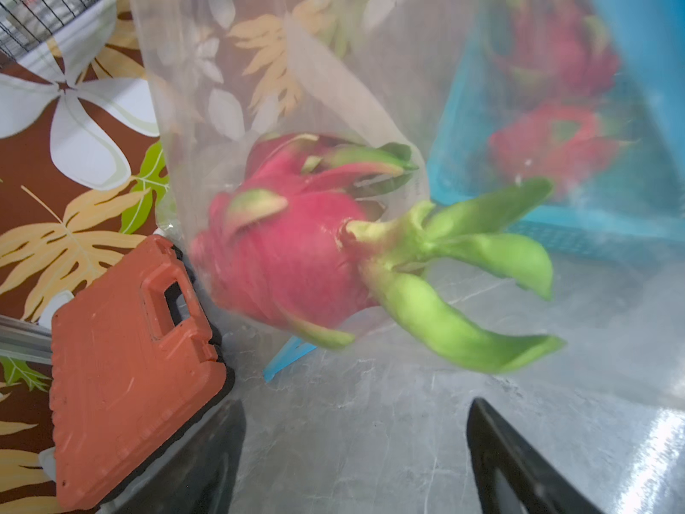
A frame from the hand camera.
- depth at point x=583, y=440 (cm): 23.2
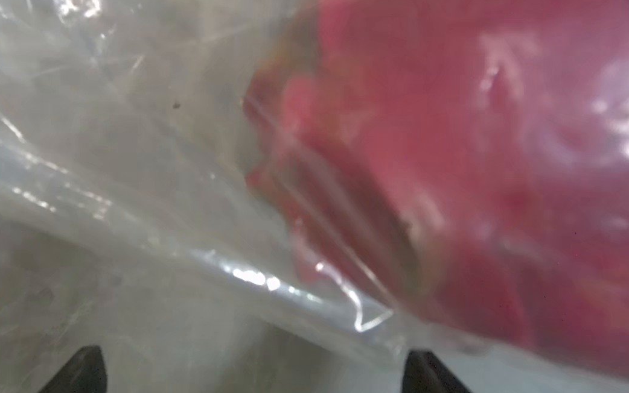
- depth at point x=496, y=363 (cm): 13.5
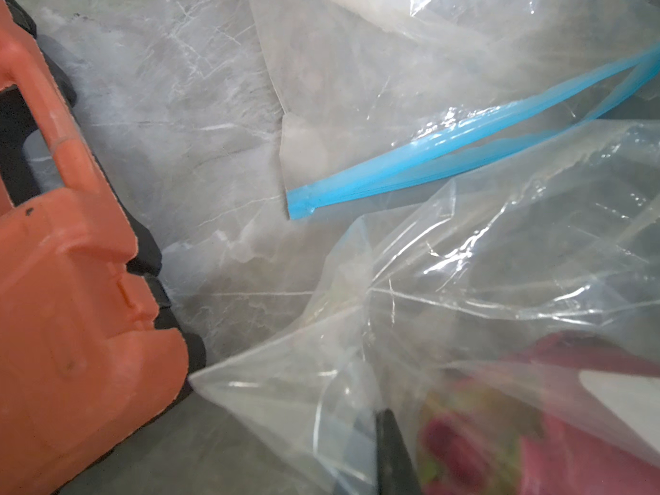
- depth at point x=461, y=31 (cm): 19.9
